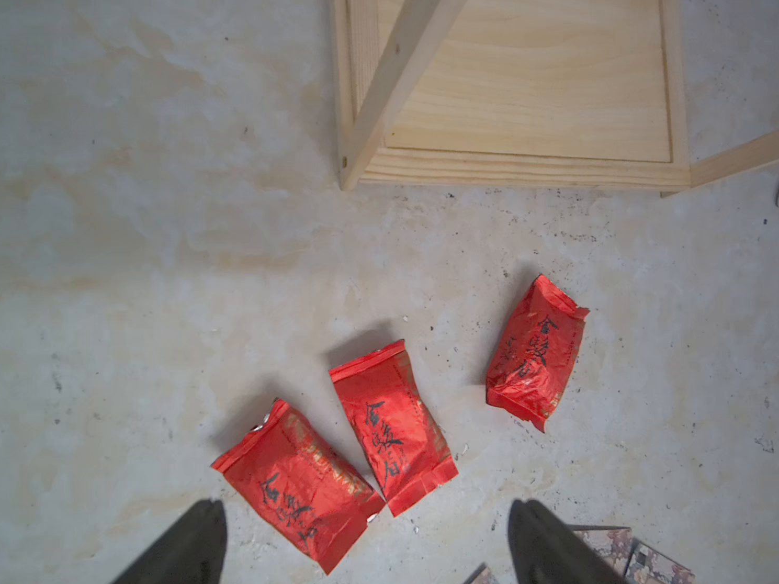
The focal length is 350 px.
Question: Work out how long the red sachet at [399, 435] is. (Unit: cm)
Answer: approx. 9.7 cm

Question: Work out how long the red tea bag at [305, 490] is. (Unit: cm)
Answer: approx. 9.1 cm

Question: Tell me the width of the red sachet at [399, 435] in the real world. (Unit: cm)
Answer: approx. 4.9 cm

